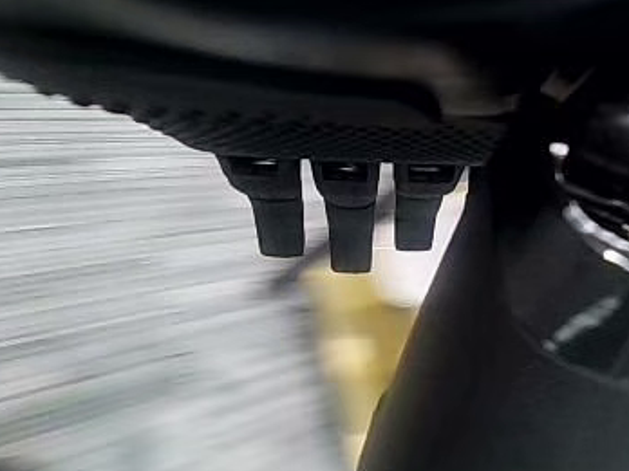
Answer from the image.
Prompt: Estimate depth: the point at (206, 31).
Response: 5.6 centimetres

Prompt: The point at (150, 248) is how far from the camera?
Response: 68.7 centimetres

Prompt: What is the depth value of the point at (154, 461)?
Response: 62.6 centimetres

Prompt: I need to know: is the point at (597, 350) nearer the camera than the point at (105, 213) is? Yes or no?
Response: Yes

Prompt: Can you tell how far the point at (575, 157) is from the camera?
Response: 5.9 centimetres

